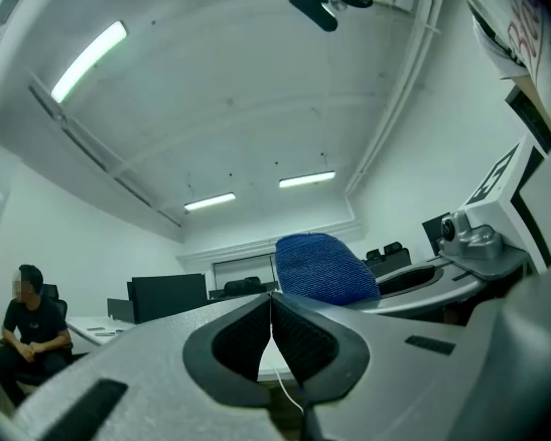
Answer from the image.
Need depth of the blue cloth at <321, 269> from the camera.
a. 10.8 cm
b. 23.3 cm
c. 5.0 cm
a
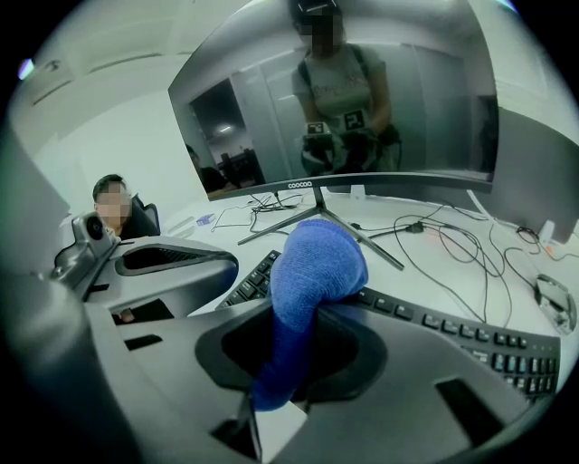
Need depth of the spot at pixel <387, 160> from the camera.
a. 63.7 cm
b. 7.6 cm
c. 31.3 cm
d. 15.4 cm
d
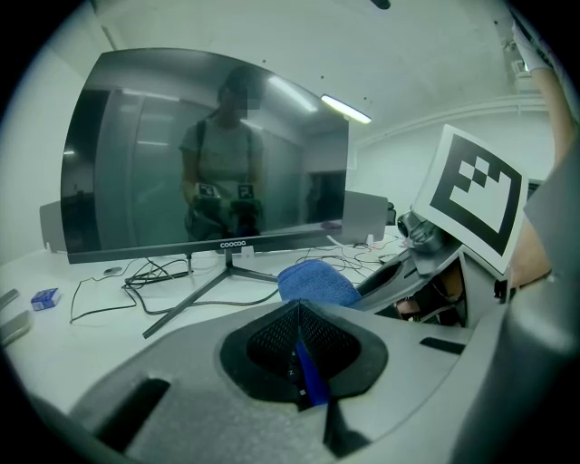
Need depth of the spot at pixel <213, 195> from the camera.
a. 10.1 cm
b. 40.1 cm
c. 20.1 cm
c
